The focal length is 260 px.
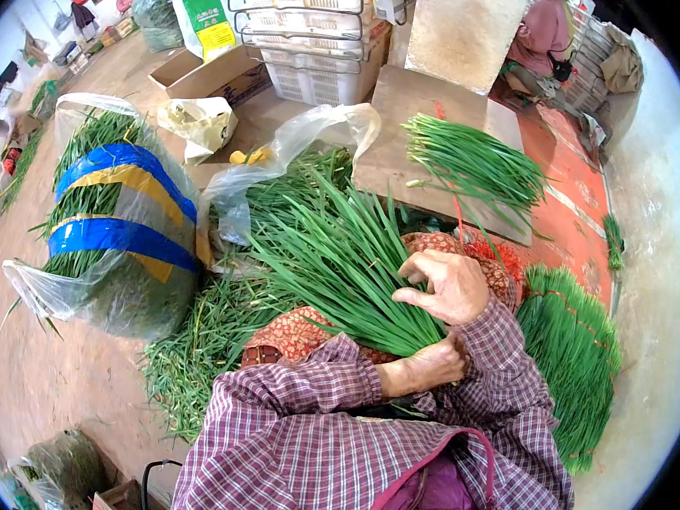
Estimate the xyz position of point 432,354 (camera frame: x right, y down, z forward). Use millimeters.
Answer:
(134, 141, 338)

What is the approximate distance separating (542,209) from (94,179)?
151.4 centimetres

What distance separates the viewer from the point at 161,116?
715mm

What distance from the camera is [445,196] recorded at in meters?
0.49

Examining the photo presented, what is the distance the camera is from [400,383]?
32.4 cm

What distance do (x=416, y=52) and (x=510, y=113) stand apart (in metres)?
0.32

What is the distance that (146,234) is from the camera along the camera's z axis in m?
0.43

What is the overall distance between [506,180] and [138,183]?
2.557 feet

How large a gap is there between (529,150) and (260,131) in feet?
4.28

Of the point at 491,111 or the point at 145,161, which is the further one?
the point at 491,111

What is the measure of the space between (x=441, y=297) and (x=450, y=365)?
0.427ft

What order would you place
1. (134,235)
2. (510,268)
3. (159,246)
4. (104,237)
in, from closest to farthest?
(104,237)
(134,235)
(159,246)
(510,268)

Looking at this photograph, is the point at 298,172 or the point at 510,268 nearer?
the point at 298,172

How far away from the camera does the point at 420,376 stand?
33.1cm

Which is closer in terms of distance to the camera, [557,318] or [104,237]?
[104,237]

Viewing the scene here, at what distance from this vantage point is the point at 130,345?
0.72m

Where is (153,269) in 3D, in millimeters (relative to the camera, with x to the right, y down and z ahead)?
(-392, 30, 448)

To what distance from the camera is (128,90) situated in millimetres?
1167

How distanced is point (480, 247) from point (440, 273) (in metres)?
0.61

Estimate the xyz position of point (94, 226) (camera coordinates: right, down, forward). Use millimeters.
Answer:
(-452, -54, 320)

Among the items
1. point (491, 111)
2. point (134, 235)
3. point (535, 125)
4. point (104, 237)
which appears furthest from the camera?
point (535, 125)

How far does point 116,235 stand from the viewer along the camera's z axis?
347 millimetres

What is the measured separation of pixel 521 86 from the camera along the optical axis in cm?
92.9
